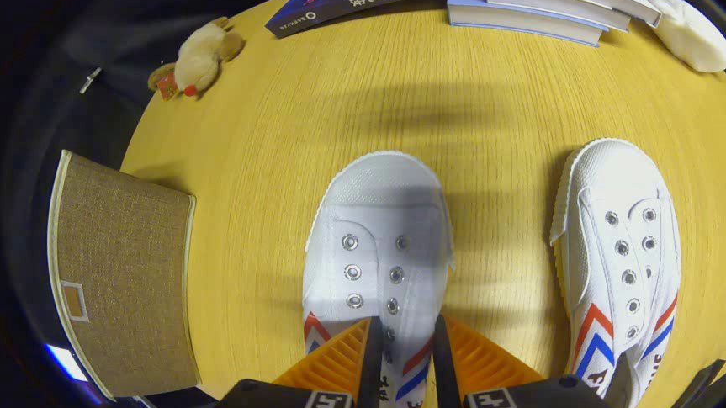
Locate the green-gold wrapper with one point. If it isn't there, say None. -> None
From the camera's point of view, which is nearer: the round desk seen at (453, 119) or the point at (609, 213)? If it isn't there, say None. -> The point at (609, 213).
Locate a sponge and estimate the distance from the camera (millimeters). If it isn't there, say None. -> None
